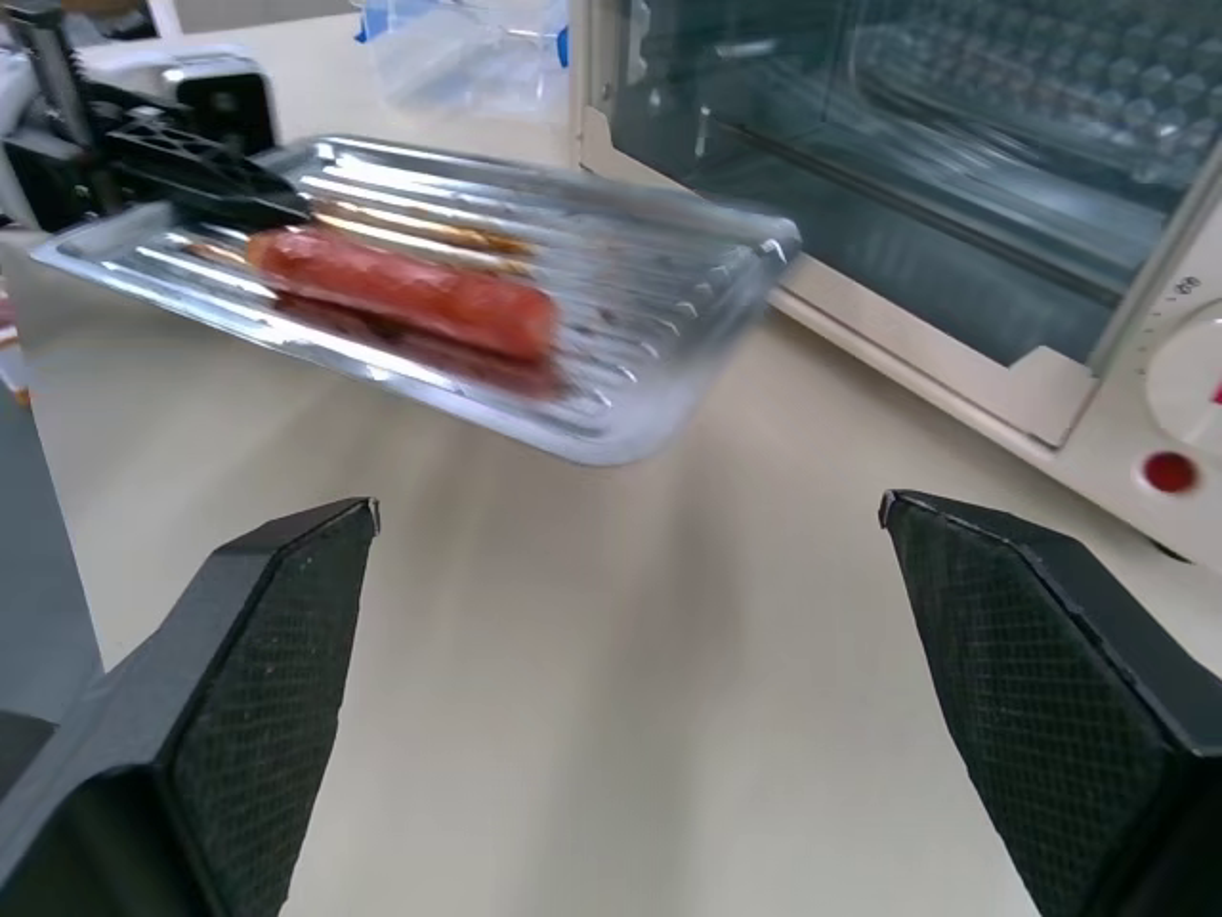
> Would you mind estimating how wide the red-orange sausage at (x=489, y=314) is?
2 cm.
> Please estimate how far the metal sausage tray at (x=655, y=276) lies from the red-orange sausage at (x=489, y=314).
6 cm.
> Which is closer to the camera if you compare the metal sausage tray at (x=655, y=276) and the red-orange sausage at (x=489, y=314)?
The red-orange sausage.
